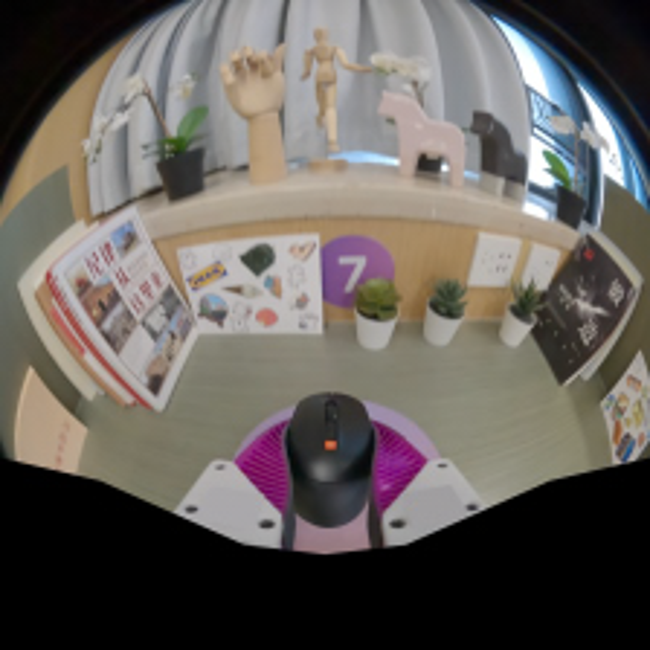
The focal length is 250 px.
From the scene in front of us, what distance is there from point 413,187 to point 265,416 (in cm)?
34.1

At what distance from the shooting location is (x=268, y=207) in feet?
0.934

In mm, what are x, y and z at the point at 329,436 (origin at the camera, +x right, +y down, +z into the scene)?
(2, 55, 116)

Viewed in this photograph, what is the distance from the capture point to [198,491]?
0.234ft

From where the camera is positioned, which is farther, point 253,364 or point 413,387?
point 253,364

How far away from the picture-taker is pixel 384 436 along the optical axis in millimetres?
128

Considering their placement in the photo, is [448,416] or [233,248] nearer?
[448,416]

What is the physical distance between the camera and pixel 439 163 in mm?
410

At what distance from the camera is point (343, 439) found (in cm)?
11.7

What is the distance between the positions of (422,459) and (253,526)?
78mm

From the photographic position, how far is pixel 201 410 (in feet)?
0.954

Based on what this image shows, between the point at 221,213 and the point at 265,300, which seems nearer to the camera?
the point at 221,213

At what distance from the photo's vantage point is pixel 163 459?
0.231m

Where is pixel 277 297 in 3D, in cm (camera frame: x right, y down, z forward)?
(-6.9, -3.8, 35.9)

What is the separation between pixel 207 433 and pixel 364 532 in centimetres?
21.2

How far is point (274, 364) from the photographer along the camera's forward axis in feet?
1.146

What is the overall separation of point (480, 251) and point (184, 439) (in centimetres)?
47.5

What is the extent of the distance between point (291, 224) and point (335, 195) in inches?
2.62

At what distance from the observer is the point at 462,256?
1.053ft

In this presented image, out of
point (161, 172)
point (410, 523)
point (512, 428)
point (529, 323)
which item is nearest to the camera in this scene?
point (410, 523)

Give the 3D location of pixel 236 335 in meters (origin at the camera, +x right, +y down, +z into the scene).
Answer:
(-0.144, 0.018, 0.396)

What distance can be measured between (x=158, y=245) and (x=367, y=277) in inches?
12.62

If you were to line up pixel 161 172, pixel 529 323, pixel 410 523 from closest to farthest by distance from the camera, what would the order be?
pixel 410 523, pixel 161 172, pixel 529 323
